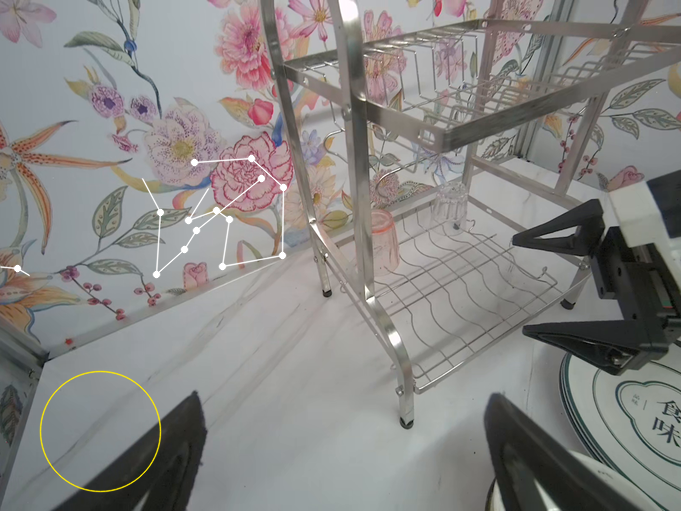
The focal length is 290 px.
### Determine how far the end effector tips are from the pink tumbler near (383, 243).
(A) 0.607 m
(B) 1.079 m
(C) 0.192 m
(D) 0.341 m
(D)

